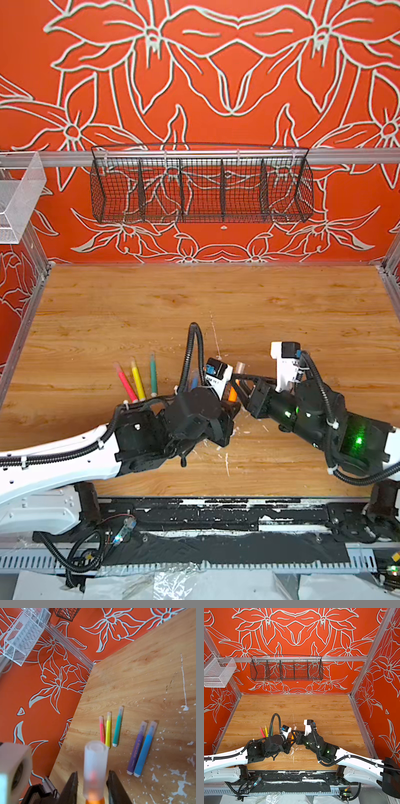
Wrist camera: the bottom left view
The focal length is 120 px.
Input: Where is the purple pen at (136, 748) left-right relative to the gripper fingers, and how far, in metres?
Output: 0.115 m to the right
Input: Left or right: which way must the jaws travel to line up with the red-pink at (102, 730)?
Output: Right
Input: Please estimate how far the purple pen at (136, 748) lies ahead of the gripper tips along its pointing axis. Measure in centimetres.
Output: 17.0 cm
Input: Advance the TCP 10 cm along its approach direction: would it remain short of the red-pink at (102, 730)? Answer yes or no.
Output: Yes
